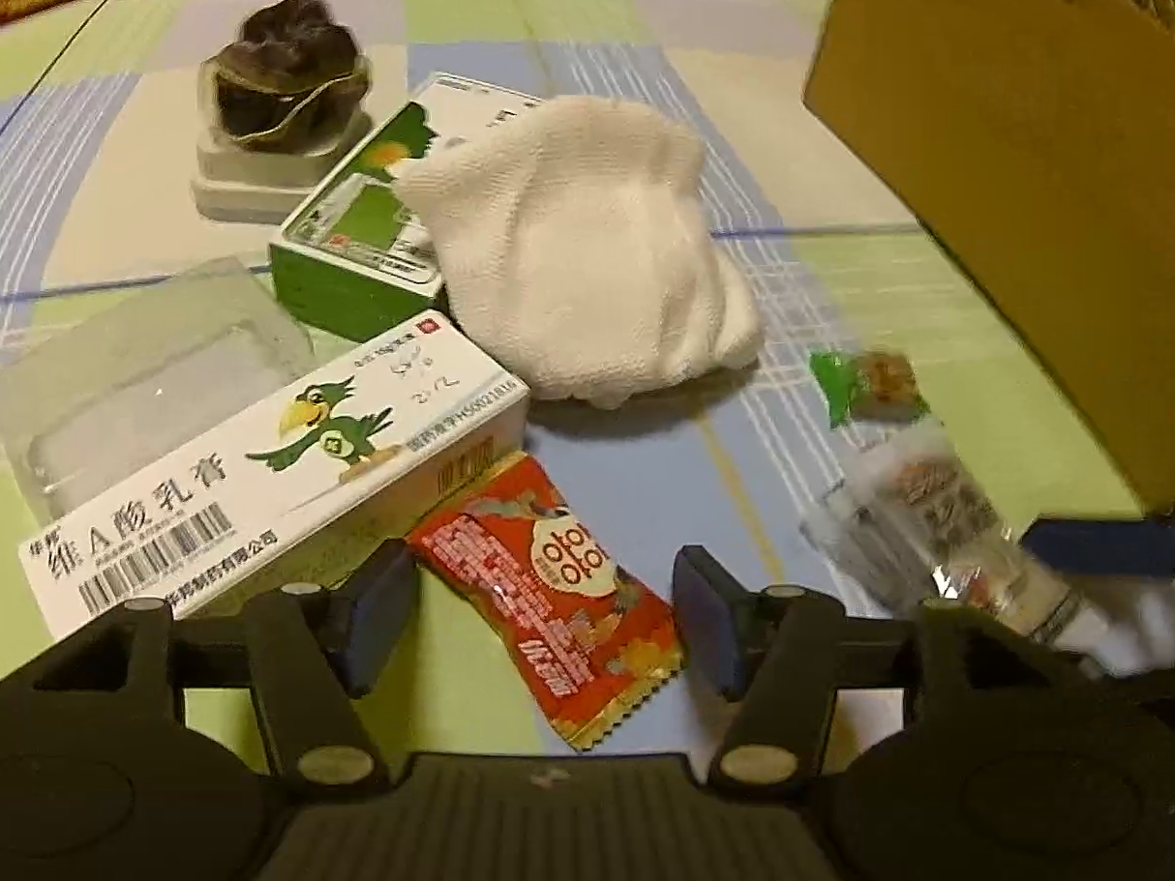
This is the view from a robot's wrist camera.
measured depth of the parrot-printed white carton	150 mm.
the red snack packet - width	31 mm.
the red snack packet at (554, 598) to the parrot-printed white carton at (278, 477) straight line	66 mm.
